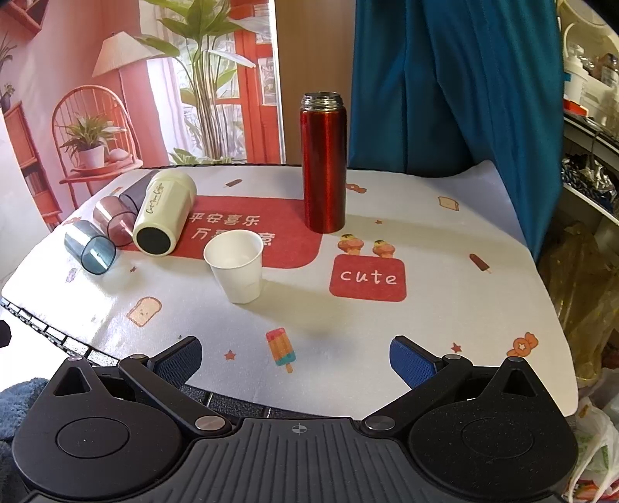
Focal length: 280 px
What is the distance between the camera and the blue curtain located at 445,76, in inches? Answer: 13.5
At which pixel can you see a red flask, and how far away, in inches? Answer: 324,162, 14.0 in
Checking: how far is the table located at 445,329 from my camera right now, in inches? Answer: 11.2
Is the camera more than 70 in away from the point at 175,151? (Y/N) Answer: N
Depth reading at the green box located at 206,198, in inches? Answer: not found
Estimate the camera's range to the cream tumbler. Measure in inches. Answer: 14.9
